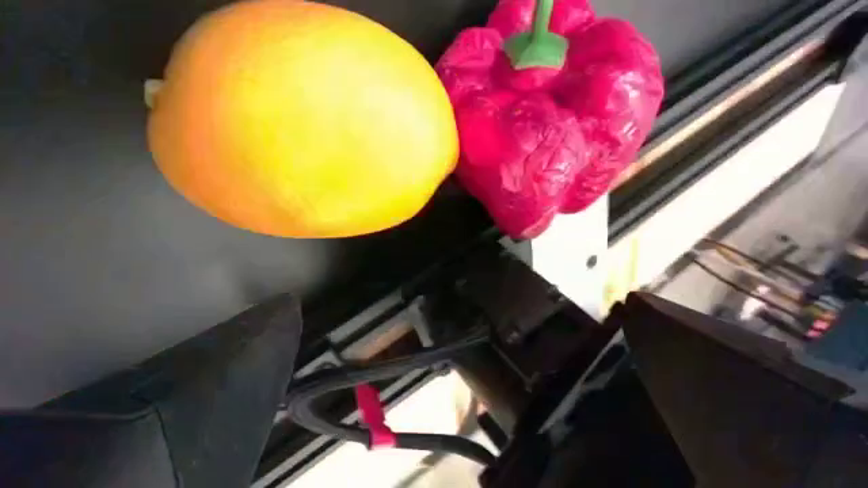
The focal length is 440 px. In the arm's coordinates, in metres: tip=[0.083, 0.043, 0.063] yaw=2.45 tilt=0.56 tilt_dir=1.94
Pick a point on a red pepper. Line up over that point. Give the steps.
Red pepper: pixel (549, 100)
Spot straight below the gripper: (350, 177)
Offset right in the picture ≈ 0.055 m
Offset up in the picture ≈ 0.034 m
Picture right, in the arm's axes = (cos(yaw), sin(yaw)) = (cos(2.45), sin(2.45)) = (-0.770, 0.638)
Picture up, in the arm's axes = (-sin(yaw), cos(yaw)) = (-0.638, -0.770)
Move = offset right × picture right + offset up × picture up = 0.055 × (-0.770, 0.638) + 0.034 × (-0.638, -0.770) = (-0.064, 0.009) m
New position = tip + move = (0.083, 0.043) + (-0.064, 0.009) = (0.019, 0.052) m
Distance to move = √((-0.064)² + 0.009²) = 0.065 m
Lined up to begin with (within 0.02 m)? 0.065 ≥ 0.02, so no
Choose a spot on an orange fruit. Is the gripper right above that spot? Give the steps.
Orange fruit: pixel (301, 119)
Spot straight below the gripper: (350, 177)
Offset right in the picture ≈ -0.024 m
Offset up in the picture ≈ 0.042 m
Picture right, in the arm's axes = (cos(yaw), sin(yaw)) = (cos(2.45), sin(2.45)) = (-0.770, 0.638)
Picture up, in the arm's axes = (-sin(yaw), cos(yaw)) = (-0.638, -0.770)
Move = offset right × picture right + offset up × picture up = -0.024 × (-0.770, 0.638) + 0.042 × (-0.638, -0.770) = (-0.008, -0.048) m
New position = tip + move = (0.083, 0.043) + (-0.008, -0.048) = (0.075, -0.005) m
Distance to move = √((-0.008)² + (-0.048)²) = 0.049 m
Lined up (within 0.02 m)? 0.049 ≥ 0.02, so no
